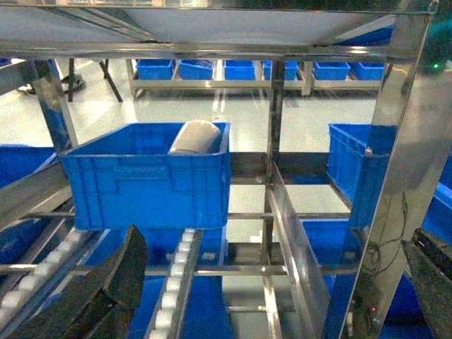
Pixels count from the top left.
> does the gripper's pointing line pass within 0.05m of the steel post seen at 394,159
no
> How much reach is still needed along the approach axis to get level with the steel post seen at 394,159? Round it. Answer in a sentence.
In the gripper's forward direction, the gap from the tips to the steel post seen at 394,159 measures 10cm.
